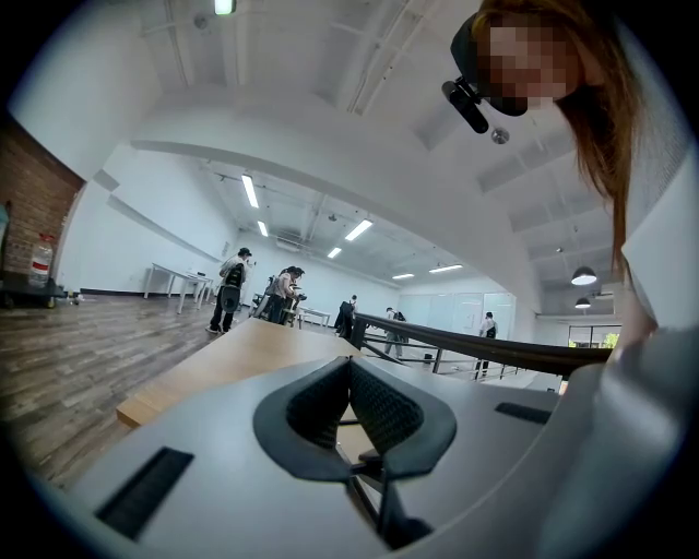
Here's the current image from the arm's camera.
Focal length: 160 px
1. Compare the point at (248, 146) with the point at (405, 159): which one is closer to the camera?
The point at (248, 146).
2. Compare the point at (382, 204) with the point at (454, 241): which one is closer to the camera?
The point at (382, 204).
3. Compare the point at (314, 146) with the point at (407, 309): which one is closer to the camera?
The point at (314, 146).
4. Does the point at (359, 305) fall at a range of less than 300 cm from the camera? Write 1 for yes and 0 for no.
0
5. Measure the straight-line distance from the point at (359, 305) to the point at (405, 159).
Roughly 501 cm.
